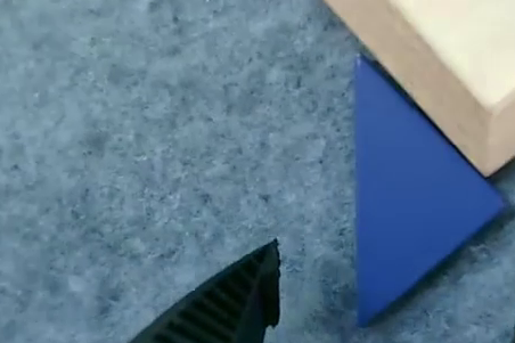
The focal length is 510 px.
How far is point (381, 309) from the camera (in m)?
0.124
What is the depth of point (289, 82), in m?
0.125
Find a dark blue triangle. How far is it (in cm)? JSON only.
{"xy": [413, 193], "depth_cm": 11.6}
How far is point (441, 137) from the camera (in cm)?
11.3
